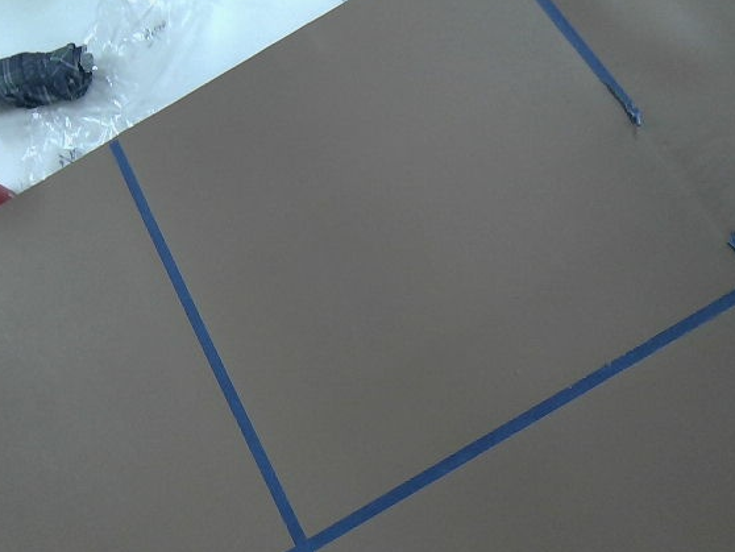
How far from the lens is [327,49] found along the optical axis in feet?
1.858

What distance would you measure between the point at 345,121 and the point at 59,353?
0.319m

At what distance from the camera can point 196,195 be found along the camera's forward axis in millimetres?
545

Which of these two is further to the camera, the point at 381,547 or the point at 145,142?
the point at 145,142

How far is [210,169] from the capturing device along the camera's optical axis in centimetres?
55.0

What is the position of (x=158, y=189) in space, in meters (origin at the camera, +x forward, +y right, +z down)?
(0.552, -0.188, -0.078)

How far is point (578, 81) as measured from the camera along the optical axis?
52.5 cm

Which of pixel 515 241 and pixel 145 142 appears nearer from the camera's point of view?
pixel 515 241

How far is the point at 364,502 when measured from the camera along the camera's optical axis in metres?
0.458

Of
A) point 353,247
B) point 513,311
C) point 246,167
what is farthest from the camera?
point 246,167

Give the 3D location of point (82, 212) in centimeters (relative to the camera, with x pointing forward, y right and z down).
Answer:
(55.6, -25.9, -5.8)

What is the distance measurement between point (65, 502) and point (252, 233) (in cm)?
26.5

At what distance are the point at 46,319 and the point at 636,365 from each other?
48.8cm

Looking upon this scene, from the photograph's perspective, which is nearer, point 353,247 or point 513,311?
point 513,311

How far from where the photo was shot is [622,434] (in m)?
0.447

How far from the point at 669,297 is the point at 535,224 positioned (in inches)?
4.50

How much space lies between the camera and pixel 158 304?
52.2 centimetres

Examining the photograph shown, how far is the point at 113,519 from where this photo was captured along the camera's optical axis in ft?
1.570

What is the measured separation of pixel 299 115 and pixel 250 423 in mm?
272

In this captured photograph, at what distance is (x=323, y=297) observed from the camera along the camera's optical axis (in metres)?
0.505

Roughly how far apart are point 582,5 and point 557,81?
0.253 ft

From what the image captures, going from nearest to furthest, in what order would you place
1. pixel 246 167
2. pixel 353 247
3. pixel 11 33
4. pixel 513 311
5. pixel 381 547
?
pixel 381 547
pixel 513 311
pixel 353 247
pixel 246 167
pixel 11 33

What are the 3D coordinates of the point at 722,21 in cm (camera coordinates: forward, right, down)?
(52.2, 30.0, -21.5)
